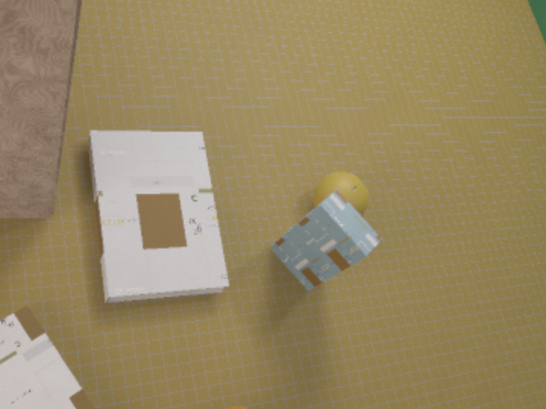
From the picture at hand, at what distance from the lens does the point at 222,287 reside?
792 mm

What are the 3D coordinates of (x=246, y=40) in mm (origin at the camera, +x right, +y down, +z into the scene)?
(-47, -279, 1009)

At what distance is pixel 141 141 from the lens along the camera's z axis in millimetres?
821

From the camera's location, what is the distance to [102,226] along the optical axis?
74.9 cm

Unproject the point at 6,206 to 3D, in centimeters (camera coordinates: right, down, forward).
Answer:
(-33.0, 0.3, 70.5)

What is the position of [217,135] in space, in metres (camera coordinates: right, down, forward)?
(-0.088, -0.107, 0.911)

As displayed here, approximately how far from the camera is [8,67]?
46.4 cm

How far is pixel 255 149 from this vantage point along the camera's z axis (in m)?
0.929

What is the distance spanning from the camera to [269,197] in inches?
35.55

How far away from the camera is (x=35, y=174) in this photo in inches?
25.21

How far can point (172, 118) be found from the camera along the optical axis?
2.924ft

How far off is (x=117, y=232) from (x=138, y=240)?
0.096 feet

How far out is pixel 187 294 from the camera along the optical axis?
78.9cm
